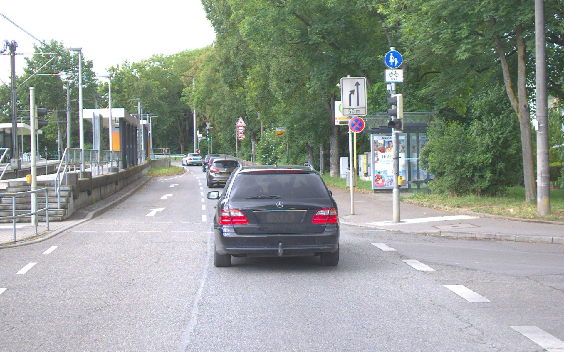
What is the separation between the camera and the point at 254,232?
13092mm

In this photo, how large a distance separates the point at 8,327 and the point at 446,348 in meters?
3.91

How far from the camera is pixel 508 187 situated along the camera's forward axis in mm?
29820

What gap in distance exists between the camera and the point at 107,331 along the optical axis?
8.93 metres

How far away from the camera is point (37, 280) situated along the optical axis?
12774 mm

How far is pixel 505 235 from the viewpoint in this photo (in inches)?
754

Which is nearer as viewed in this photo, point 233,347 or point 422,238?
point 233,347

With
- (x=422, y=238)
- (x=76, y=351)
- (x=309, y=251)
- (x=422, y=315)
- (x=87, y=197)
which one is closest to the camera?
(x=76, y=351)

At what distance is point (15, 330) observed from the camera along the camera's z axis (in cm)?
891

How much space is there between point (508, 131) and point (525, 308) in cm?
1928

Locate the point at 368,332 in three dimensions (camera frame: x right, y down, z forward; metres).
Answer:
(0.79, 1.41, 8.97)

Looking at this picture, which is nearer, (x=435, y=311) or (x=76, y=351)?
(x=76, y=351)

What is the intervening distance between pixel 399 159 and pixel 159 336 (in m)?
28.9

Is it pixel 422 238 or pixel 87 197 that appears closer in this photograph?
pixel 422 238

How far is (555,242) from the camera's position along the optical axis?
18302mm

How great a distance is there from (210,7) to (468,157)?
25484mm

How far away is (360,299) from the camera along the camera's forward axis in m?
11.0

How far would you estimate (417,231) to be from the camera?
2174 cm

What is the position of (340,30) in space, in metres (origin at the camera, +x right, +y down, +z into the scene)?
(2.42, -5.70, 40.66)

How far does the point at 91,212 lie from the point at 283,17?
587 inches

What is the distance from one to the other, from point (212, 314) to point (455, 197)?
2133 centimetres

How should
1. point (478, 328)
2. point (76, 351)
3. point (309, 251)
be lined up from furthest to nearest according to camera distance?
1. point (309, 251)
2. point (478, 328)
3. point (76, 351)

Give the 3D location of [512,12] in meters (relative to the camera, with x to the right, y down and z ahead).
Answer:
(5.69, -3.90, 24.59)
